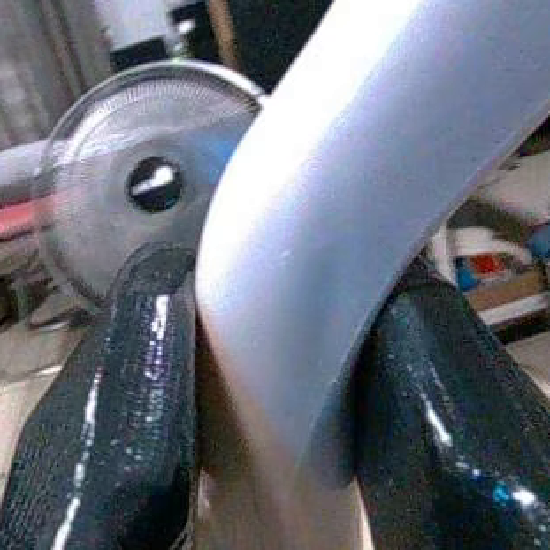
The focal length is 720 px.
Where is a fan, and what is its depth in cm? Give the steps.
Pixel: (135, 158)
Edge pixels: (74, 296), (182, 61)
Apparent size = √((182 − 74)² + (296 − 61)²) = 259 px
Physical size ≈ 39.6 cm
Distance = focal length × physical size / apparent size = 720 × 39.6 / 259 = 110.1 cm
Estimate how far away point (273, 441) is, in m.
0.076
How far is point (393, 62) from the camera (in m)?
0.068
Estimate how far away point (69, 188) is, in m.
1.115
